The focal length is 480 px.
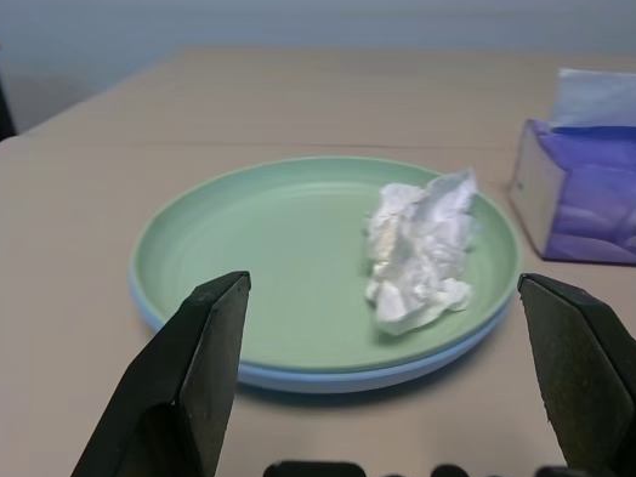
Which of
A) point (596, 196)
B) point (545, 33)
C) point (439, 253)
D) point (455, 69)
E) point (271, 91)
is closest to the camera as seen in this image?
point (439, 253)

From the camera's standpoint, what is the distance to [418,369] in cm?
16.7

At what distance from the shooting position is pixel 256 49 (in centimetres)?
97.9

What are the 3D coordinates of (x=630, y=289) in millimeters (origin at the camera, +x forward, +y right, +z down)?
(244, 166, 27)

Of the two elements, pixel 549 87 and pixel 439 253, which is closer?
pixel 439 253

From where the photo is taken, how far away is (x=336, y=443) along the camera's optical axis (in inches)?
6.50

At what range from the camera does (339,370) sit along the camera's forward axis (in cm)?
16.0

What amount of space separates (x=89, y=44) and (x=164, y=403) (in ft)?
5.000

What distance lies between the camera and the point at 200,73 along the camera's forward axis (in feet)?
2.464

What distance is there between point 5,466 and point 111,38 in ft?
4.614

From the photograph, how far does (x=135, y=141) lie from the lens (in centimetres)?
46.0

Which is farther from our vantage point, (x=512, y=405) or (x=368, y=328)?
(x=368, y=328)

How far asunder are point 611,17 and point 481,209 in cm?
122.5

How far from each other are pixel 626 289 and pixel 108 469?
0.861 feet

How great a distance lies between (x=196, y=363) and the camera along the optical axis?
3.30 inches

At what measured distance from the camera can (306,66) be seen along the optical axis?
803 millimetres

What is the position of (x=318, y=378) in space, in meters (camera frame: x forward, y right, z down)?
(0.161, 0.000, 0.047)
